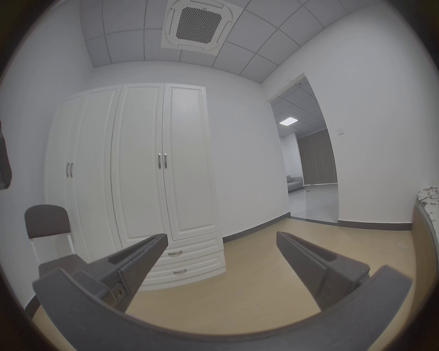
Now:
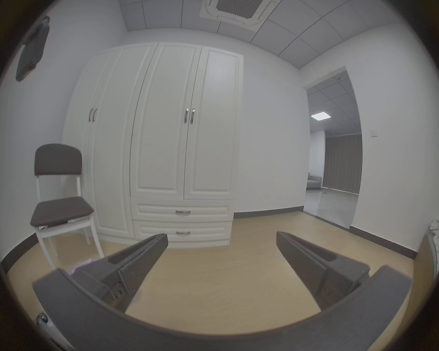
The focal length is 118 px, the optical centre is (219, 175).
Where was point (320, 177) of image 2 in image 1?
[300, 177]
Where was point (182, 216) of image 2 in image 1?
[175, 256]
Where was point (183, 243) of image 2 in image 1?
[183, 280]
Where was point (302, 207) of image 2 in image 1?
[288, 213]
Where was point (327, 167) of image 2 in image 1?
[305, 166]
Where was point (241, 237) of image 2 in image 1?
[237, 260]
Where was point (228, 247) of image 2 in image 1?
[226, 273]
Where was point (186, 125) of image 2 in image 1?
[161, 171]
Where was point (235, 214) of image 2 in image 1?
[225, 238]
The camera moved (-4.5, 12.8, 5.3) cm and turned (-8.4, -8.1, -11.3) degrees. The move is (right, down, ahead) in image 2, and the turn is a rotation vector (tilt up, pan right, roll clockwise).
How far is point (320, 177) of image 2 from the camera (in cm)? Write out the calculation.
Same point in image 1: (300, 177)
Lens distortion: too large to triangulate
Estimated depth ≈ 439.4 cm
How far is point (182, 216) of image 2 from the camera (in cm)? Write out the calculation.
Same point in image 1: (175, 256)
Lens distortion: too large to triangulate
Estimated depth ≈ 84.1 cm
